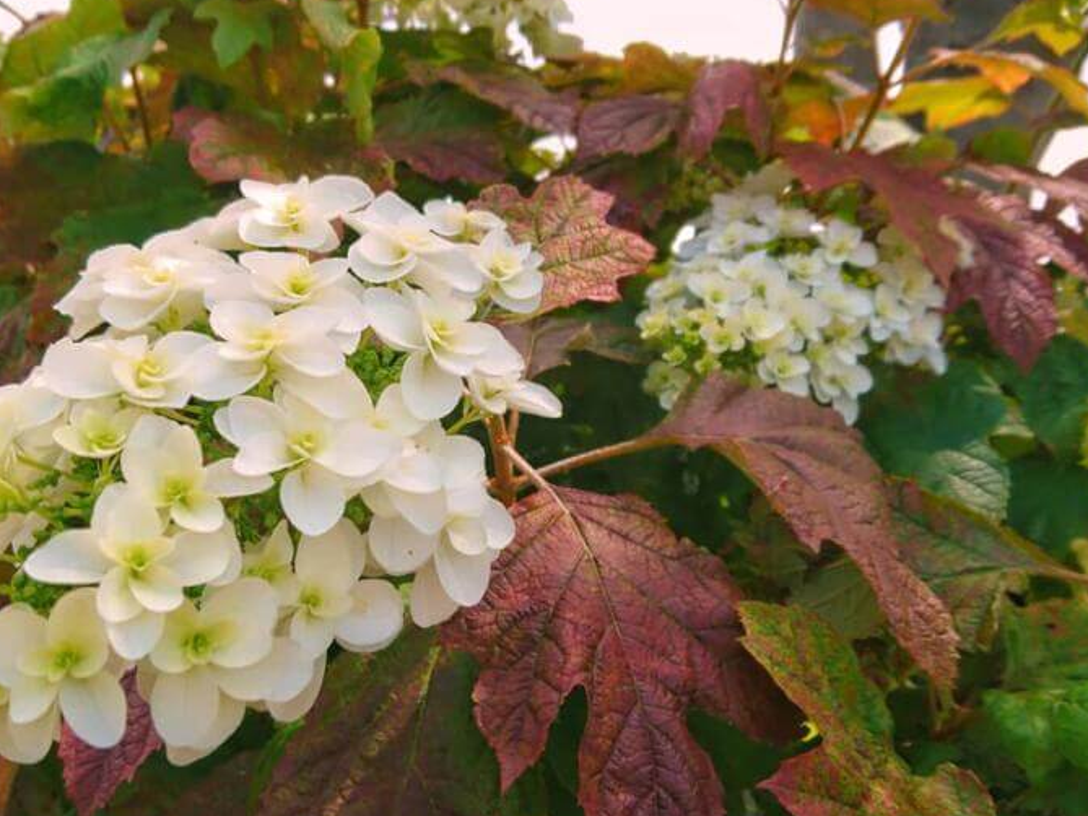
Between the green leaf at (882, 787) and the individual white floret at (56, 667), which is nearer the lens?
Comparing the individual white floret at (56, 667) with the green leaf at (882, 787), the nearer to the camera is the individual white floret.
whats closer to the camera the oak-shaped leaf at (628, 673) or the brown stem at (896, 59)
Weighing the oak-shaped leaf at (628, 673) against the brown stem at (896, 59) for camera distance, the nearer is the oak-shaped leaf.
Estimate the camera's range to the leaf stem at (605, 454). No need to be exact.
The leaf stem at (605, 454) has a depth from the camera of 56 centimeters.
